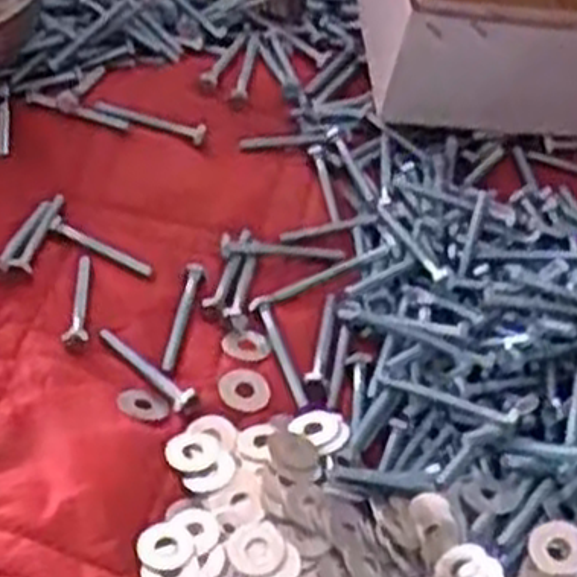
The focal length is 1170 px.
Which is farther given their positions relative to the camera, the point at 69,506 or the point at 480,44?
the point at 480,44

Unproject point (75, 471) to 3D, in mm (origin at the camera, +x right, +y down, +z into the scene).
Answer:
(-82, 71, 445)

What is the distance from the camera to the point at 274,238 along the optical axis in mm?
567

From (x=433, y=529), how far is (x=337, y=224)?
16.7 centimetres

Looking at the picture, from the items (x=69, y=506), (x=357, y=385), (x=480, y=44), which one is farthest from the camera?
(x=480, y=44)

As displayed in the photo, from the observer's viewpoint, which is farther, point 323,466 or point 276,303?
point 276,303

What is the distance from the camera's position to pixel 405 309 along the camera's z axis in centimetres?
52.4

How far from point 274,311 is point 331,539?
122 mm

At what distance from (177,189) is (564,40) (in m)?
0.194

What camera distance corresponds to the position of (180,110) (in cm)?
60.6

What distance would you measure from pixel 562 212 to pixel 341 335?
0.139 metres

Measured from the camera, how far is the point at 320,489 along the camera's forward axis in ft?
1.485

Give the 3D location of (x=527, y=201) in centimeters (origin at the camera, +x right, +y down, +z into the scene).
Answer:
(11.1, -4.1, 57.1)

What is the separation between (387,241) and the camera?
0.551m

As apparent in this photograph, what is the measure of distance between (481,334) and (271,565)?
0.469ft

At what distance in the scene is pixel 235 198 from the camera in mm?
583

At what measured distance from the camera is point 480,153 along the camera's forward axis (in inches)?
24.66

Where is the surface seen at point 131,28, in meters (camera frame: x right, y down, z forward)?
(-0.087, -0.145, 0.644)

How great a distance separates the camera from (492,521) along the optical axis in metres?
0.457

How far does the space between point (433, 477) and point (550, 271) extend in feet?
0.360

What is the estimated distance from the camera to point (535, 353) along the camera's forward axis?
501 mm

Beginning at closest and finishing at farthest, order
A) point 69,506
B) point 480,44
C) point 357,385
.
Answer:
point 69,506 < point 357,385 < point 480,44

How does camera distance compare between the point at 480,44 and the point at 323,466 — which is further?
the point at 480,44
